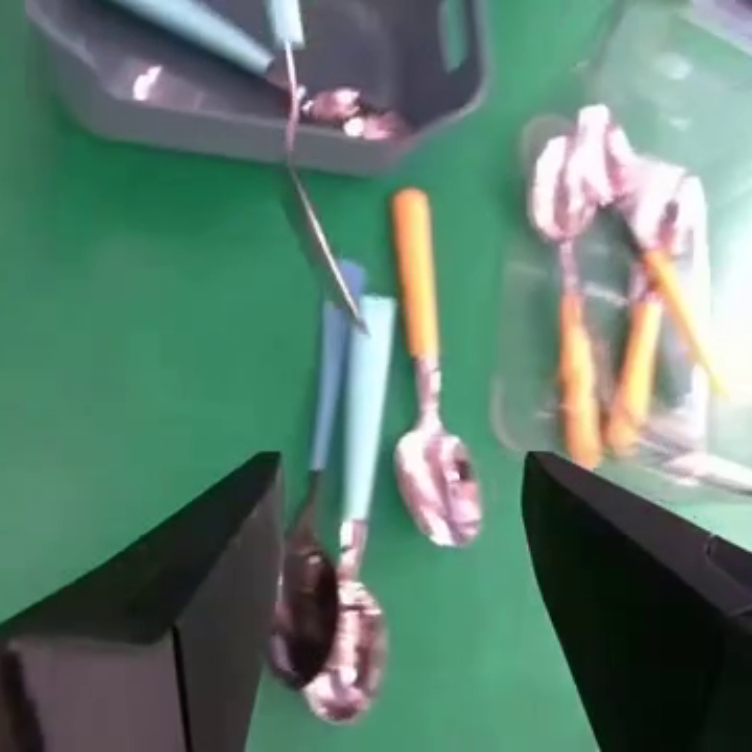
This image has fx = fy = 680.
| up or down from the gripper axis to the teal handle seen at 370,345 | down |
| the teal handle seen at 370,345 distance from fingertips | 23 cm |
